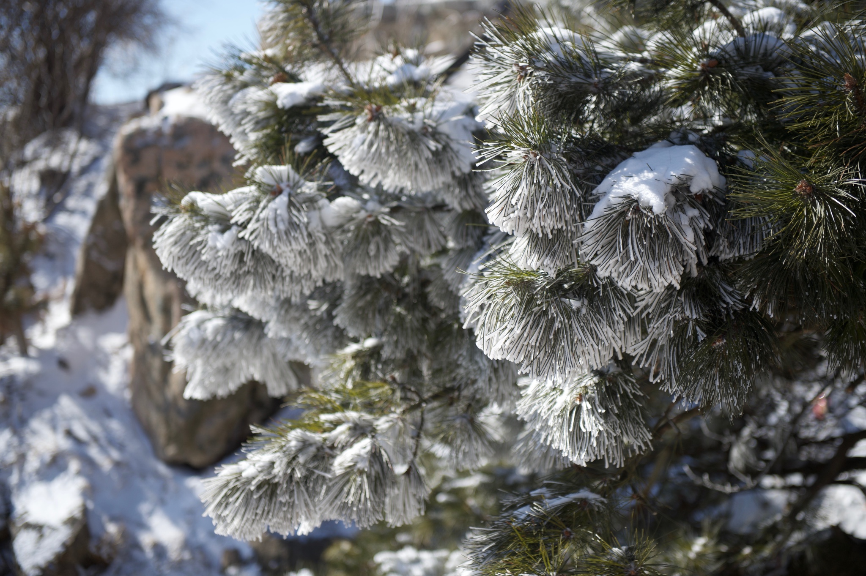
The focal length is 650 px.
Guess how far the rock at <166, 293> is from the lens. Measure in m.
3.12 metres.

Give an estimate of the overall length of the rock at <166, 293>. Measure in m.
1.70 metres.

